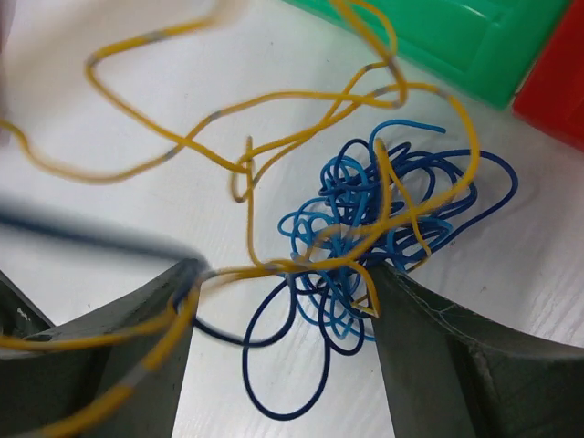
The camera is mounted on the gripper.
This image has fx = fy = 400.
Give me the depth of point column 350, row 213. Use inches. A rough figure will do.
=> 7 in
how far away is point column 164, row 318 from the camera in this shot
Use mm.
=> 105 mm
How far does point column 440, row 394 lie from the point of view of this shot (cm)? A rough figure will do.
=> 8 cm
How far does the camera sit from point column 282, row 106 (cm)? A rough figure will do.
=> 20 cm
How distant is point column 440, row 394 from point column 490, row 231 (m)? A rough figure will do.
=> 0.09 m
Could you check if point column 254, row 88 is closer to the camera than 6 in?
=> nope
